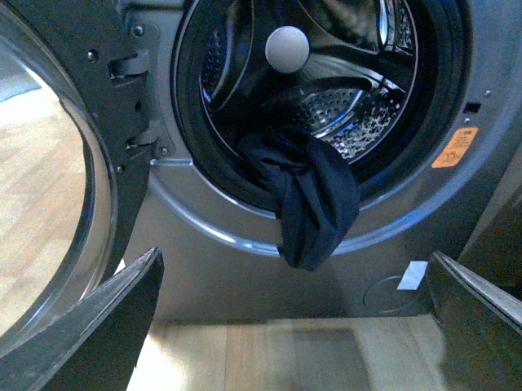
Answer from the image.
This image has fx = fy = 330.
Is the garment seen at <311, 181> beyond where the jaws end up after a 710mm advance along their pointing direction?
No.
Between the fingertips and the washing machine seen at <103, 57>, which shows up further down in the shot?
In the shot, the fingertips appear further down.
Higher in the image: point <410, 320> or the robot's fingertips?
In the image, the robot's fingertips appear higher than point <410, 320>.
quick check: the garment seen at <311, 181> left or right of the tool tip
Confirmed: right.
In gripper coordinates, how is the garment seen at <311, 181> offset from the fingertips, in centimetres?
Shift 7.1cm to the right, 16.6cm down and 38.5cm forward.
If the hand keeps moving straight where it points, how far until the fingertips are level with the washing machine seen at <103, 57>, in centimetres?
The washing machine seen at <103, 57> is 24.8cm ahead.
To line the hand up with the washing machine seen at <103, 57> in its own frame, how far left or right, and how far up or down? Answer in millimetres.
It's 155mm to the left and 32mm up.
